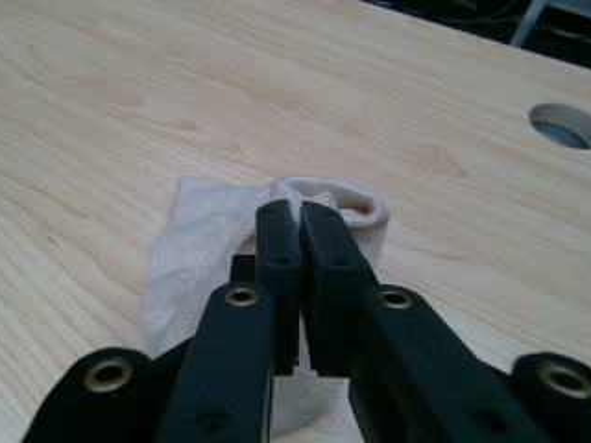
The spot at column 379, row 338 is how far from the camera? Approximately 6.7 centimeters.
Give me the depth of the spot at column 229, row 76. 30.2 centimeters, roughly.
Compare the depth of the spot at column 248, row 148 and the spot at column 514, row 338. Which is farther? The more distant is the spot at column 248, row 148.
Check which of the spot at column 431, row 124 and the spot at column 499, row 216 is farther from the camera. The spot at column 431, row 124 sits farther back.
